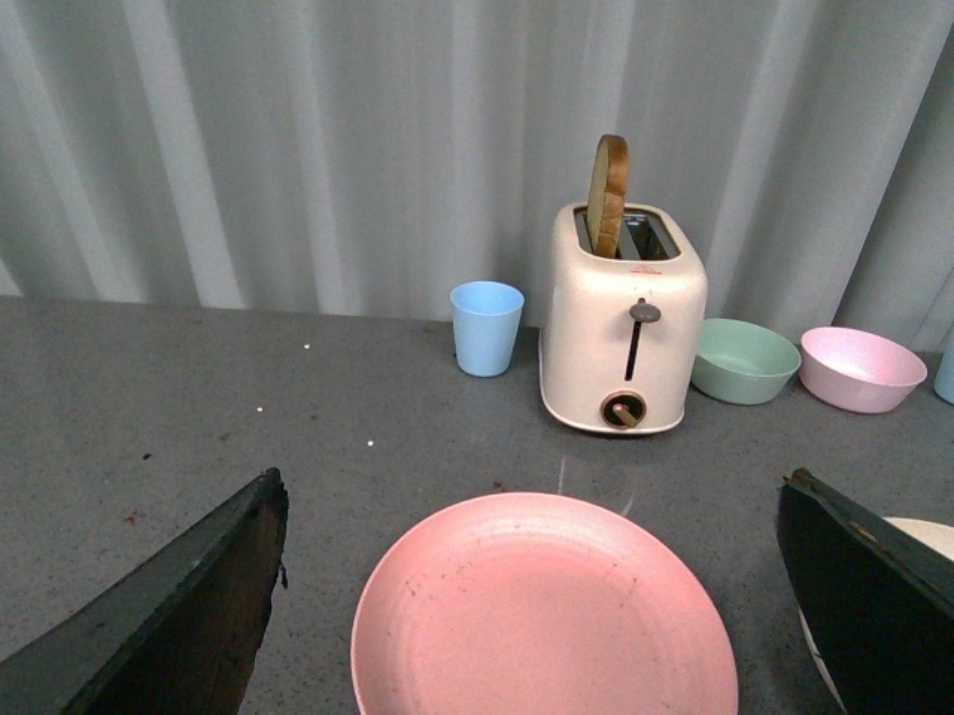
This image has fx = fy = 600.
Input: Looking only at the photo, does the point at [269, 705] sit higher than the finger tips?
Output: No.
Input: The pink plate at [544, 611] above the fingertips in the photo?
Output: No.
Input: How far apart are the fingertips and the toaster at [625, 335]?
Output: 41.5 centimetres.
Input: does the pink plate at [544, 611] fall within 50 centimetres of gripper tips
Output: yes
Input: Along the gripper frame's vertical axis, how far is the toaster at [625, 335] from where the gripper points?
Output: Down 15.7 centimetres.
